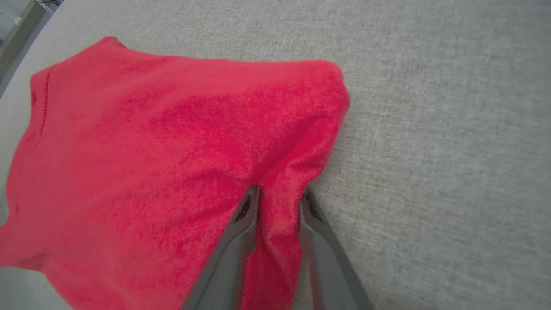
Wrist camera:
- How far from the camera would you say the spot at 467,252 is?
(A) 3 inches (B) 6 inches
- A
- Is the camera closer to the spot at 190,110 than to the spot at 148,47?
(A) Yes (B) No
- A
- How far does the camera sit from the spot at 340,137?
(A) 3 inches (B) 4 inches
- B
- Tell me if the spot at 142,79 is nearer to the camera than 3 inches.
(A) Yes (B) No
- B
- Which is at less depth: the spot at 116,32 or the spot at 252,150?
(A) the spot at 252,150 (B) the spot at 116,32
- A
